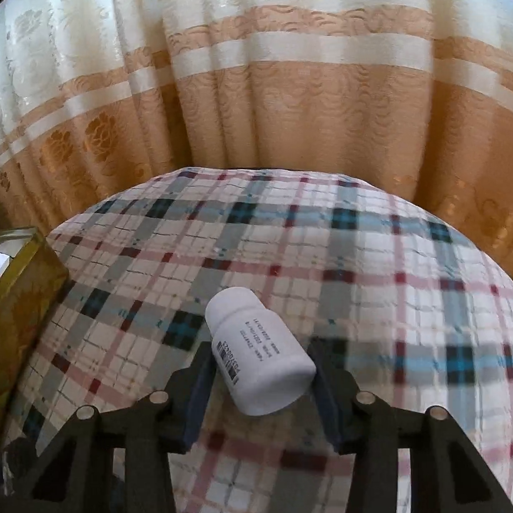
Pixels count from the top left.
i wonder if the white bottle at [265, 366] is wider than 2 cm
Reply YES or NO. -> YES
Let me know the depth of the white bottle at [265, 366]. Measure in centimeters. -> approx. 8.6 cm
